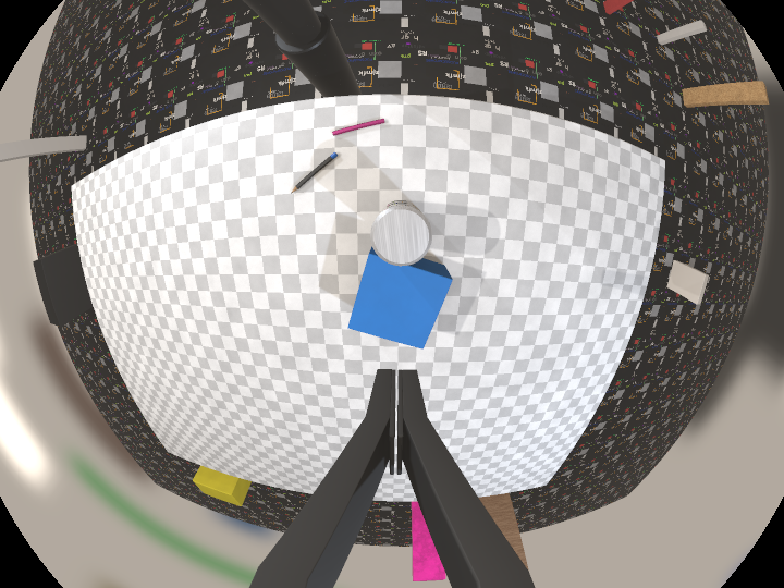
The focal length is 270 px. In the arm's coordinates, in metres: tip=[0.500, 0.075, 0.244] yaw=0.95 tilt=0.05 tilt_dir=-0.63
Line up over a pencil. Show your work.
Pencil: at (315, 171)
Spot straight below the gripper: (398, 261)
Gap right in the picture ≈ -0.121 m
Gap up in the picture ≈ 0.107 m
Picture right, in the arm's axes = (cos(yaw), sin(yaw)) = (cos(0.95), sin(0.95)) = (0.582, 0.813)
Picture up, in the arm's axes = (-sin(yaw), cos(yaw)) = (-0.813, 0.582)
Move = gap right × picture right + gap up × picture up = -0.121 × (0.582, 0.813) + 0.107 × (-0.813, 0.582) = (-0.157, -0.036) m
New position = tip + move = (0.500, 0.075) + (-0.157, -0.036) = (0.343, 0.039) m
Length of the move = √((-0.157)² + (-0.036)²) = 0.161 m
Lined up already (within 0.02 m)? 0.161 ≥ 0.02, so no
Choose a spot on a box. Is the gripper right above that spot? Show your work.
Box: at (400, 299)
Spot straight below the gripper: (398, 261)
Gap right in the picture ≈ 0.003 m
Gap up in the picture ≈ -0.066 m
Picture right, in the arm's axes = (cos(yaw), sin(yaw)) = (cos(0.95), sin(0.95)) = (0.582, 0.813)
Picture up, in the arm's axes = (-sin(yaw), cos(yaw)) = (-0.813, 0.582)
Move = gap right × picture right + gap up × picture up = 0.003 × (0.582, 0.813) + (-0.066) × (-0.813, 0.582) = (0.055, -0.036) m
New position = tip + move = (0.500, 0.075) + (0.055, -0.036) = (0.555, 0.039) m
Length of the move = √(0.055² + (-0.036)²) = 0.066 m
Lined up (within 0.02 m)? 0.066 ≥ 0.02, so no
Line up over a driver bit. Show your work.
Driver bit: at (358, 126)
Spot straight below the gripper: (398, 261)
Gap right in the picture ≈ -0.056 m
Gap up in the picture ≈ 0.170 m
Picture right, in the arm's axes = (cos(yaw), sin(yaw)) = (cos(0.95), sin(0.95)) = (0.582, 0.813)
Picture up, in the arm's axes = (-sin(yaw), cos(yaw)) = (-0.813, 0.582)
Move = gap right × picture right + gap up × picture up = -0.056 × (0.582, 0.813) + 0.170 × (-0.813, 0.582) = (-0.171, 0.053) m
New position = tip + move = (0.500, 0.075) + (-0.171, 0.053) = (0.329, 0.128) m
Length of the move = √((-0.171)² + 0.053²) = 0.179 m
Lined up already (within 0.02 m)? 0.179 ≥ 0.02, so no
